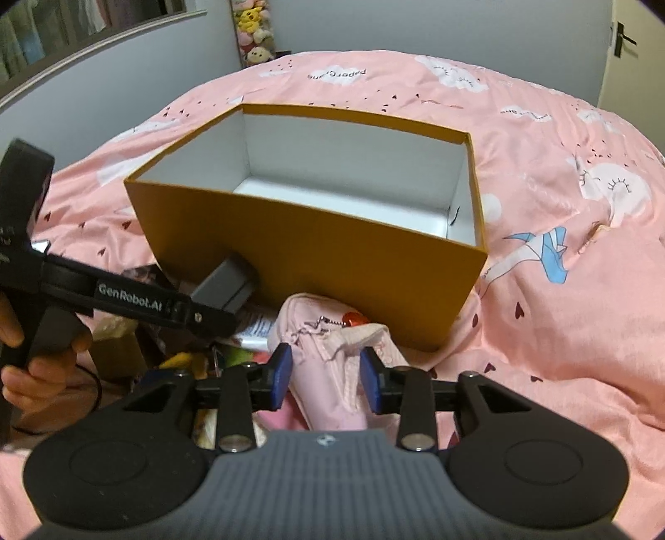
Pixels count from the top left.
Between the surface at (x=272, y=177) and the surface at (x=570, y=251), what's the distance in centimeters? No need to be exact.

39 cm

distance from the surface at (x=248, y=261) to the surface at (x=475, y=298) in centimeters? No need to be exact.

21 cm

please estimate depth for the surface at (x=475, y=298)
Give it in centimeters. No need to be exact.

27 cm

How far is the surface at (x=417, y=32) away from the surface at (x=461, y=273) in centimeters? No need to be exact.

209 cm

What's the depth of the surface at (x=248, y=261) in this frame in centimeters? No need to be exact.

24 cm

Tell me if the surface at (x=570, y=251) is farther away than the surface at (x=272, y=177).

no

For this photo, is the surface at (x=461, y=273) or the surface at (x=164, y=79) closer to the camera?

the surface at (x=461, y=273)

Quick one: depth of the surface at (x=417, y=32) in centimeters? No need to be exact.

146 cm

